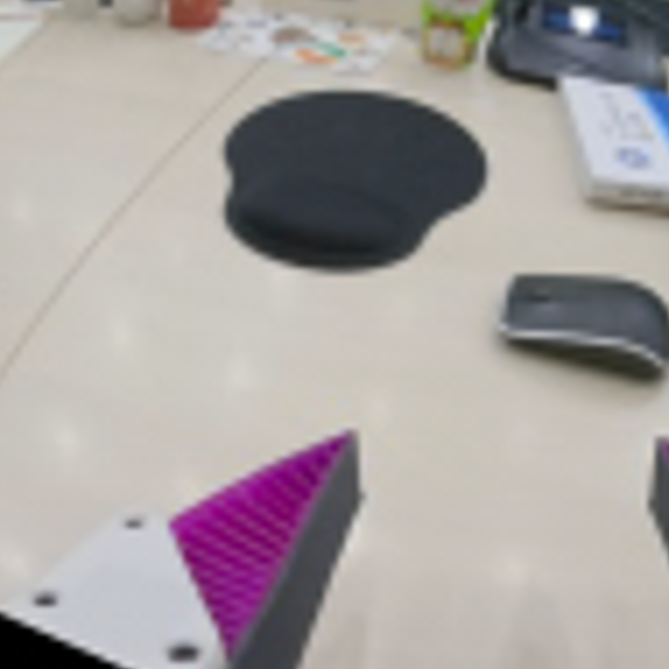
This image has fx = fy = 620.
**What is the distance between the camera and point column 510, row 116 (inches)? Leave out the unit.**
21.1

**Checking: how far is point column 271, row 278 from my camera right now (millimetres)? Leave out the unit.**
379

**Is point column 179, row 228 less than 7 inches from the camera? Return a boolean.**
false

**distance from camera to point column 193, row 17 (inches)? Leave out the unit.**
25.1

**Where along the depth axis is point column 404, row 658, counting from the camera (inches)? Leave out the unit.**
9.0

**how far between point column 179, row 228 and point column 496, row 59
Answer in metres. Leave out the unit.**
0.406

